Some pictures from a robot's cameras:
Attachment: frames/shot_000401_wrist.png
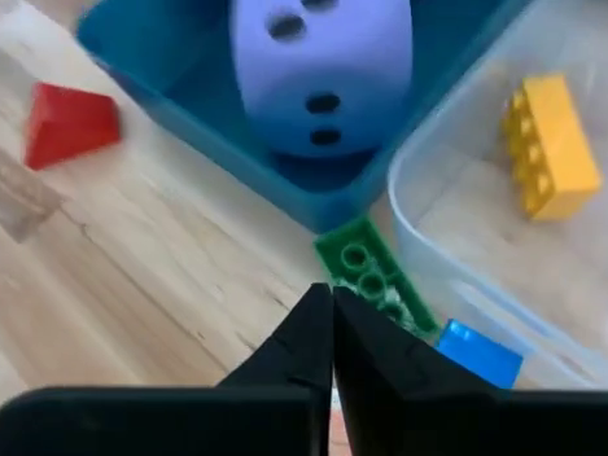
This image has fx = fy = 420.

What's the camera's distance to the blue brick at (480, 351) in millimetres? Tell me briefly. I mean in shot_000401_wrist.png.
It's roughly 171 millimetres from the lens.
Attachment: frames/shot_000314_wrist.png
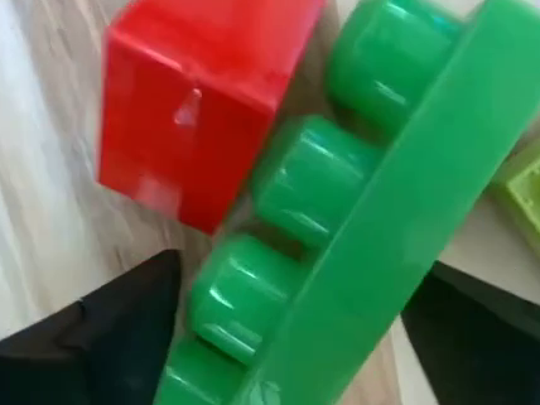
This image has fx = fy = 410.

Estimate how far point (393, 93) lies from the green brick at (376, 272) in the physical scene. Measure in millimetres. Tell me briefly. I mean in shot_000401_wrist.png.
approx 83 millimetres
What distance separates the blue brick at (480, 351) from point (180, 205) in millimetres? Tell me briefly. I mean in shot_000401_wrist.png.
About 178 millimetres apart.
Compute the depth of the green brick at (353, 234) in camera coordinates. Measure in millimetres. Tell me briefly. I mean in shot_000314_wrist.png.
Approximately 78 millimetres.
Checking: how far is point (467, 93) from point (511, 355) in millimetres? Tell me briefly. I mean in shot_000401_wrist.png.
They're about 158 millimetres apart.
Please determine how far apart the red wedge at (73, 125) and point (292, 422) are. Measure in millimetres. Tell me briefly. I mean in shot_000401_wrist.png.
270 millimetres
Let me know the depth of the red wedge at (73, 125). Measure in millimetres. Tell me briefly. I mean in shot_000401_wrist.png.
252 millimetres from the camera.
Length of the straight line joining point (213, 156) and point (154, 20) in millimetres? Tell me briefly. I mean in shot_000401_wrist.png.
I get 100 millimetres.
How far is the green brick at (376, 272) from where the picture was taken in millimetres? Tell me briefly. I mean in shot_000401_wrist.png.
That's 199 millimetres.
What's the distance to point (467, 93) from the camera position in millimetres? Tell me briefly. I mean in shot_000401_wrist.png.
About 255 millimetres from the camera.
